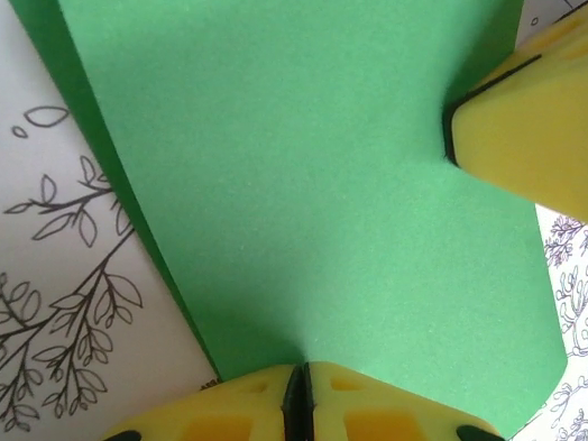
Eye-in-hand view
Using depth, how far is the paper at (295, 154) from the point at (88, 66), in mm? approximately 37 mm
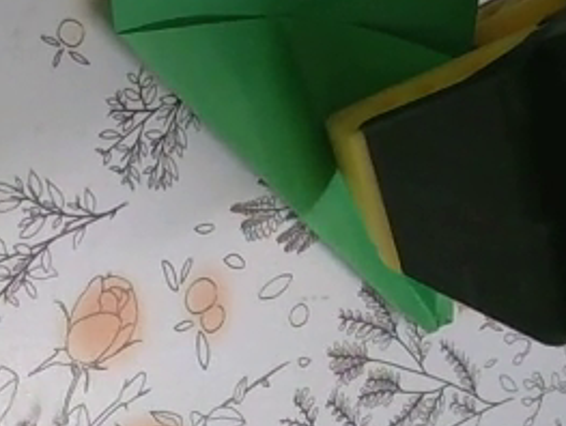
Using depth, how far is the point at (158, 13) from the point at (171, 242), in mm? approximately 48 mm
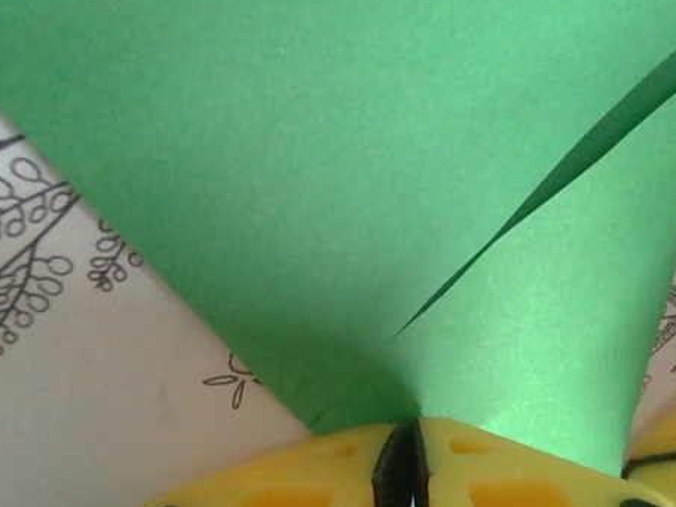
Using depth, how far is the point at (88, 216) from the folded green paper at (352, 95), in mm? approximately 34 mm
